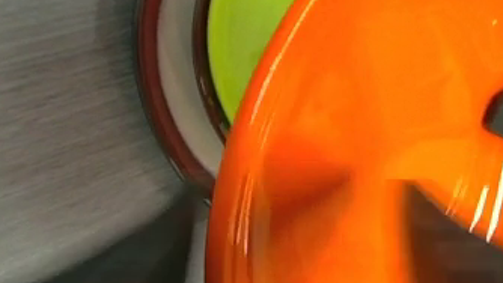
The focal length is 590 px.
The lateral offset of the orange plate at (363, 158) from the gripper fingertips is 16 millimetres to the right.
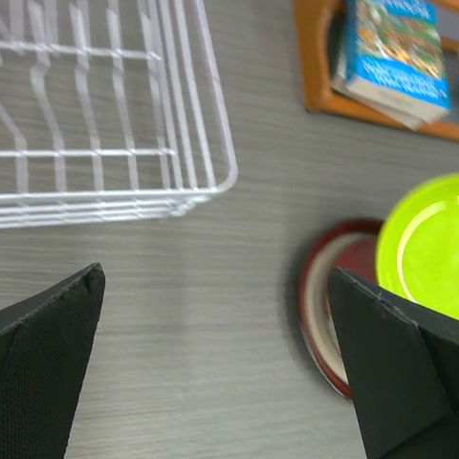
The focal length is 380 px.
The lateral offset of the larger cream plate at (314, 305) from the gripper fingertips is 90 millimetres to the right.
